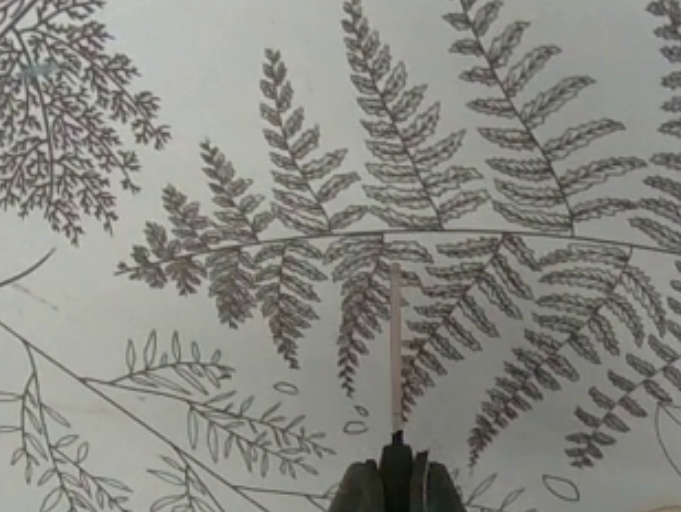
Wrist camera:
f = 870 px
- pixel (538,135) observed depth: 15.8 cm
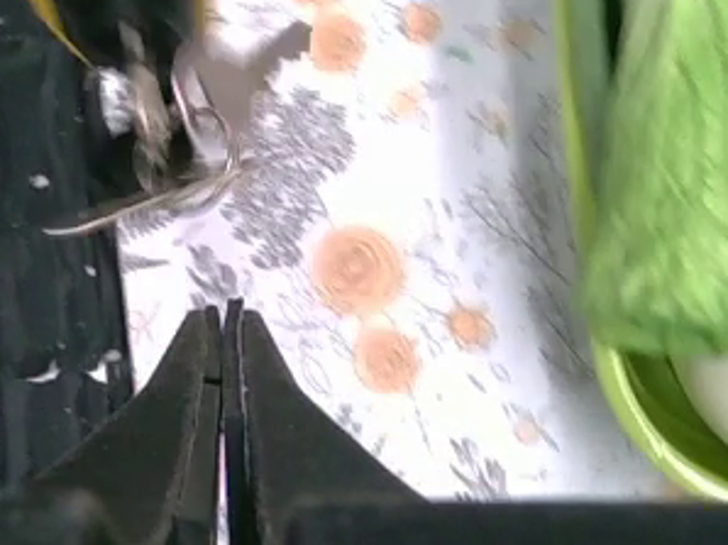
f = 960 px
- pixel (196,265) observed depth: 43.7 cm
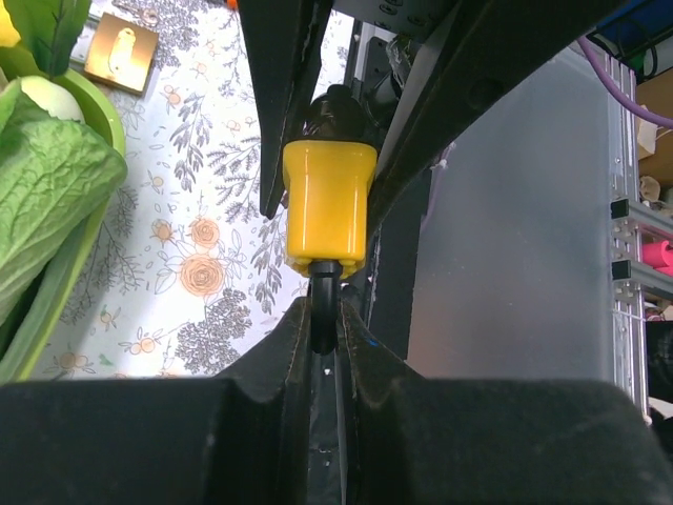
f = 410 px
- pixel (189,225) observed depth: 39.3 cm
